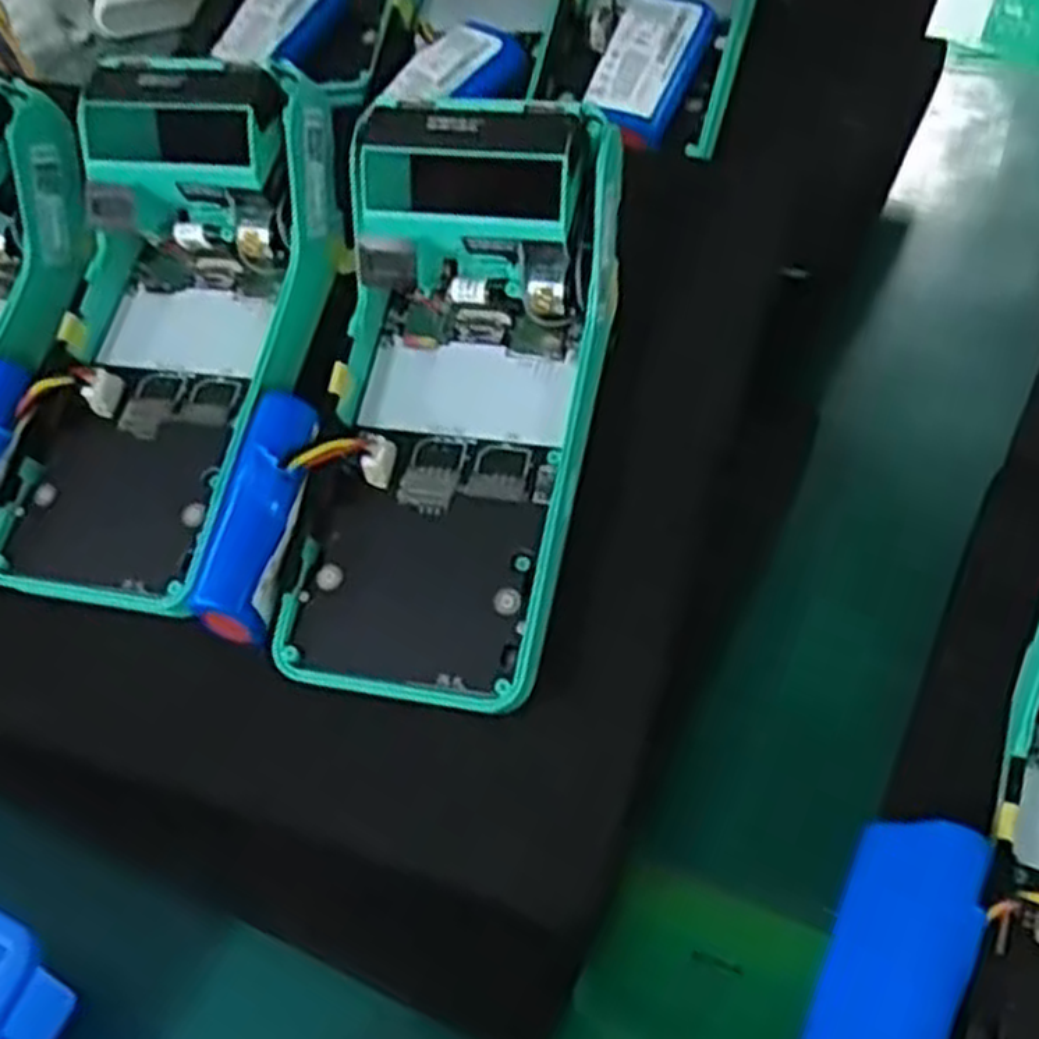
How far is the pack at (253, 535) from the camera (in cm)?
31.5
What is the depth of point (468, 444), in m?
0.294
